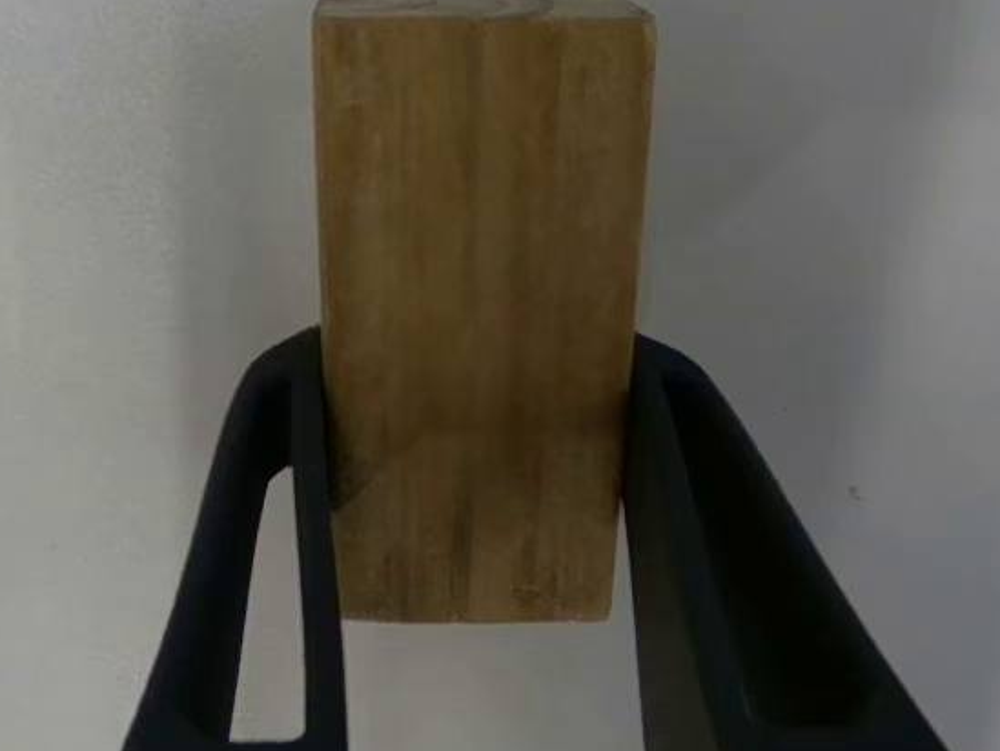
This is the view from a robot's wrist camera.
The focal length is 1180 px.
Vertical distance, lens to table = 12.6 centimetres.
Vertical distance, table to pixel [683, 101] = 0.0 centimetres.
